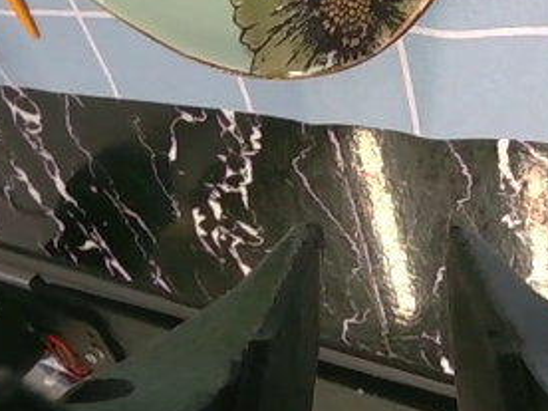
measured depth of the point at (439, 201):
31.8cm
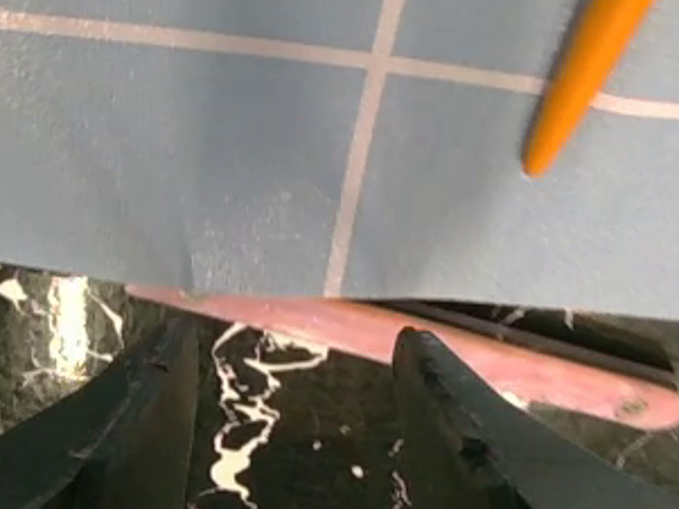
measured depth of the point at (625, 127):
13.8cm
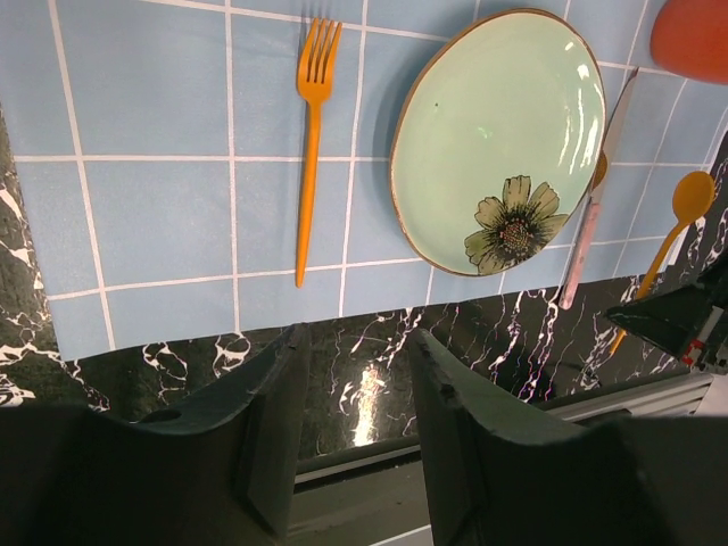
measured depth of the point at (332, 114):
29.1cm
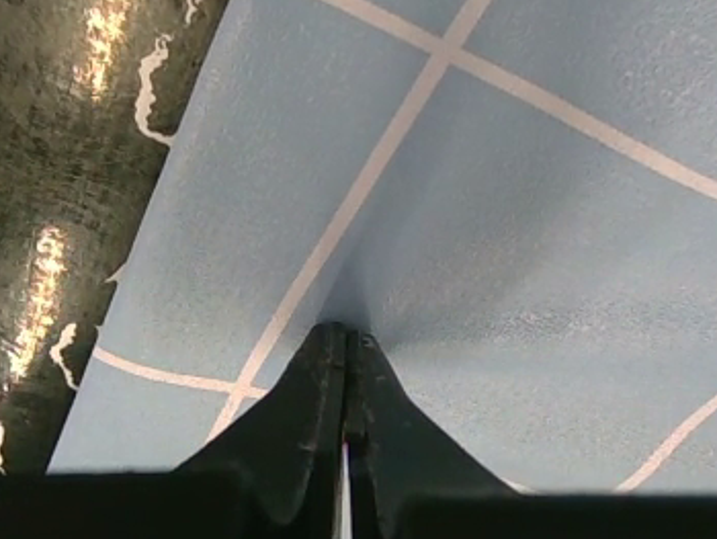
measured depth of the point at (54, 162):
13.0cm
